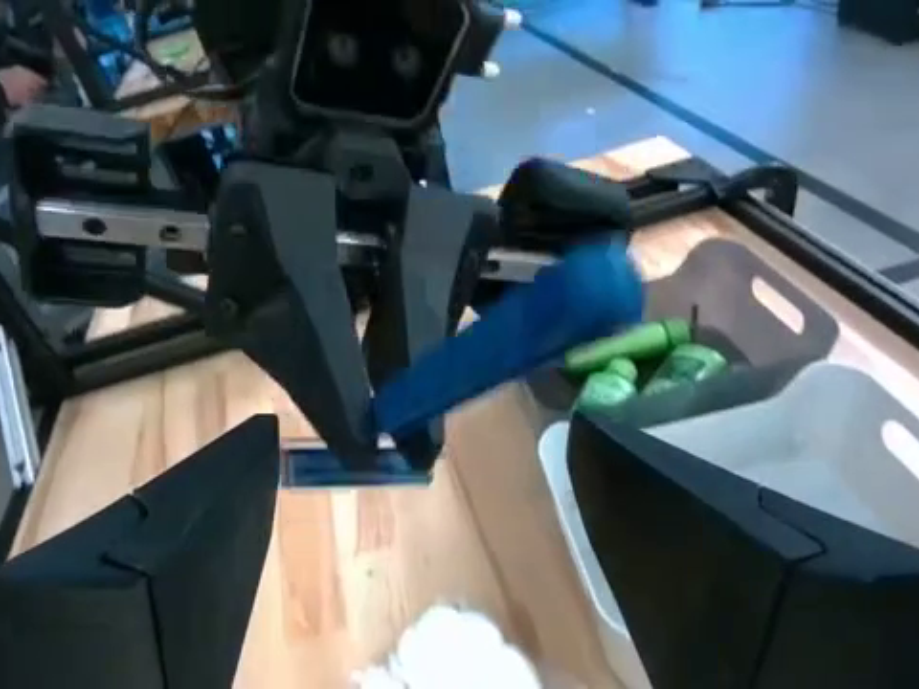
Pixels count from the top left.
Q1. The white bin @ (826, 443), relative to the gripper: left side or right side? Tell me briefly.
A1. Should be right.

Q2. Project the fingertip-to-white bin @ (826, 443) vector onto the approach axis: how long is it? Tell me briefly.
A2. Something like 24.7 cm.

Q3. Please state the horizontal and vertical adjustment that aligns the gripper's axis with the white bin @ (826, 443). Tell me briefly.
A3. Move 27.1 cm right and 14.1 cm down.

